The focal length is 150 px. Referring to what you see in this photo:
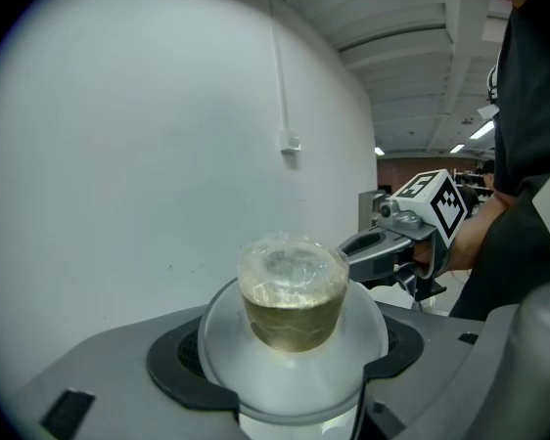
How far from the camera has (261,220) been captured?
1.843 ft

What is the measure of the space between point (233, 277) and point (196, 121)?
20.21 inches

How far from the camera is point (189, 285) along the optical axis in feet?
1.279

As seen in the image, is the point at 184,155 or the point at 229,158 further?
the point at 229,158

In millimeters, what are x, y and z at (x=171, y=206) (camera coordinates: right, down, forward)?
(-275, -38, 354)

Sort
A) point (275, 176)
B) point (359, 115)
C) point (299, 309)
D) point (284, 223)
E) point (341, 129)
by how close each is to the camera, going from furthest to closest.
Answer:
point (359, 115) > point (341, 129) > point (284, 223) > point (275, 176) > point (299, 309)

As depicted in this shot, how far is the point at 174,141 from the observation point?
33.8 centimetres

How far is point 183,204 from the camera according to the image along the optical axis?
375 mm

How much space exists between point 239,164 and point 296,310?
1.621 ft

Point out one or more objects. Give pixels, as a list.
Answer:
- small container (294,296)

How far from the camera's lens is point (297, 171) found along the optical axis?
679mm

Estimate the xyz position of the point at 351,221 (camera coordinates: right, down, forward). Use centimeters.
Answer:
(68.9, 0.7, 122.7)

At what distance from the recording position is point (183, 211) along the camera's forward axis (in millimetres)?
376

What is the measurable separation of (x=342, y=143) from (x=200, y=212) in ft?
3.556

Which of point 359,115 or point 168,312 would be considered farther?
point 359,115

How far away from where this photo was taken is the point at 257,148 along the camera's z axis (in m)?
0.523

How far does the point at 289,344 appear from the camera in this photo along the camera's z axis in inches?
2.54

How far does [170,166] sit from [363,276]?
0.472 m
